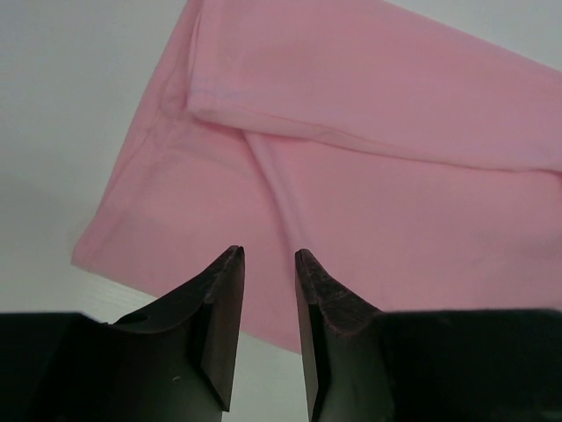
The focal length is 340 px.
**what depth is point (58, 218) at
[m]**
Looks like 0.276 m.

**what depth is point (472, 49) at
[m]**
Looks like 0.320 m.

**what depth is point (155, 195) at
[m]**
Looks like 0.287 m.

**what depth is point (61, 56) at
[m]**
Looks like 0.274 m.

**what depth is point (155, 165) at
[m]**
Looks like 0.286 m.

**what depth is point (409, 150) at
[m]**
Looks like 0.315 m.

